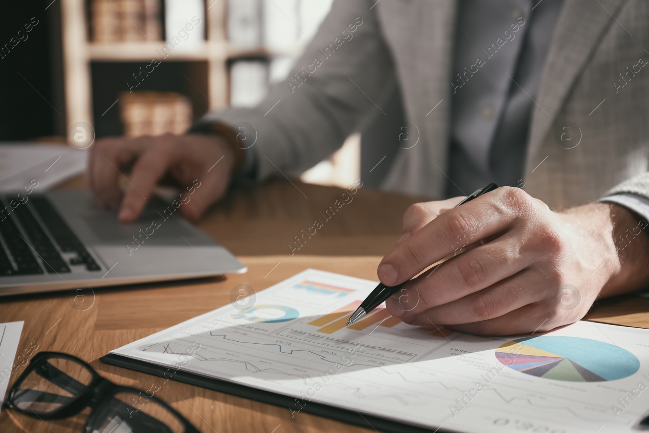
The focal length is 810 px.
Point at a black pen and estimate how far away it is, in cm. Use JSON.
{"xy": [393, 289], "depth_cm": 45.6}
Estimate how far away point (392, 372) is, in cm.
41.2
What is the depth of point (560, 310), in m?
0.454
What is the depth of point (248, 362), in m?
0.423
